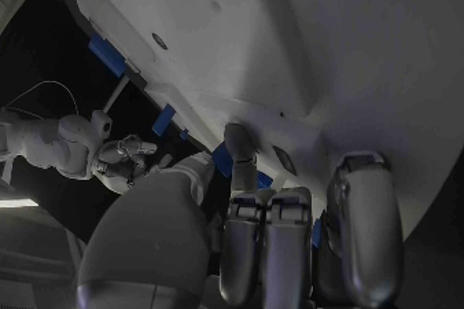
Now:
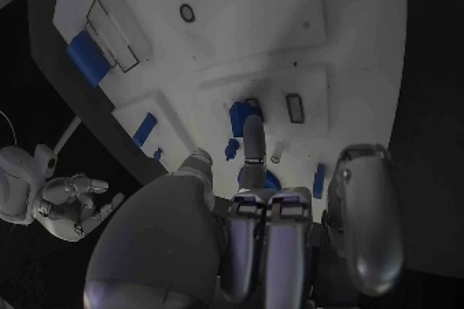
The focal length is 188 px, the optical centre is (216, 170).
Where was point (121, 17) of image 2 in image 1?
[121, 33]
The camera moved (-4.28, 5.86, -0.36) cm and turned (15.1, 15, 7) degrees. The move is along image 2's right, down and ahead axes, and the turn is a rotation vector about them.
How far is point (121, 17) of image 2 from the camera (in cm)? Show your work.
Match in image 1: (121, 33)
Lens distortion: too large to triangulate
Estimated depth ≈ 12.8 cm
